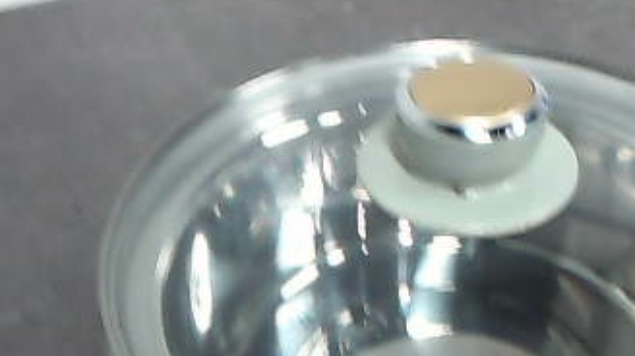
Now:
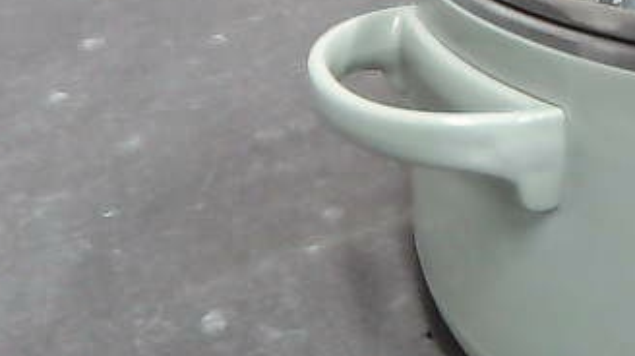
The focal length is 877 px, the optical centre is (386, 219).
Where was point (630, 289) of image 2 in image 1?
out of view
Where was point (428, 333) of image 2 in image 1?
out of view
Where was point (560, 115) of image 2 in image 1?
out of view
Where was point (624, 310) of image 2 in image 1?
out of view
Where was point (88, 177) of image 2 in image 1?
out of view
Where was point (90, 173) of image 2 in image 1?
out of view
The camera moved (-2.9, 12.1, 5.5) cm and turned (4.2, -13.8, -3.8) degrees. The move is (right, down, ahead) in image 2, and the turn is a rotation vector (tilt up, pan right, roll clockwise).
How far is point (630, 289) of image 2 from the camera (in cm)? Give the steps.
Same point in image 1: out of view, so can't triangulate
Estimated depth ≈ 19.3 cm
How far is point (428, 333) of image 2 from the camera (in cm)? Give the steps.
Same point in image 1: out of view, so can't triangulate
Estimated depth ≈ 31.0 cm
